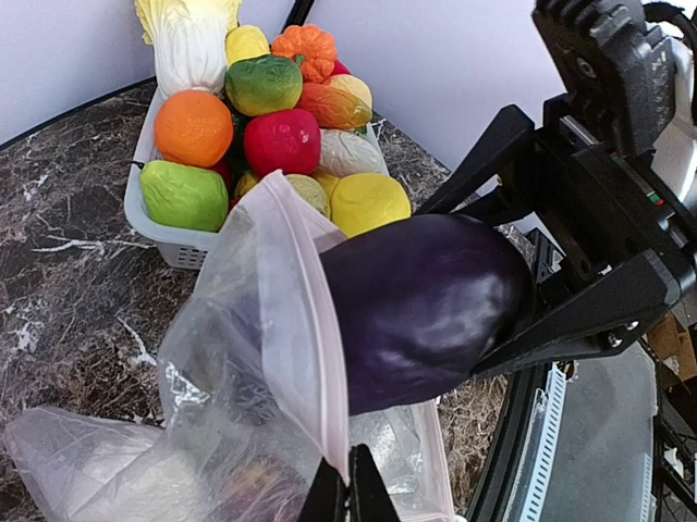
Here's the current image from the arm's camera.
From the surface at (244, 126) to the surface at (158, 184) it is 4.7 inches.
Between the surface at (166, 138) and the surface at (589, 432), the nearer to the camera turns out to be the surface at (166, 138).
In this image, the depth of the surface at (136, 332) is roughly 12.0 inches.
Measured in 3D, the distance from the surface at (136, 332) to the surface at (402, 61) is 27.9 inches.
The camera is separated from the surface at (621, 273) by 4.0 inches.
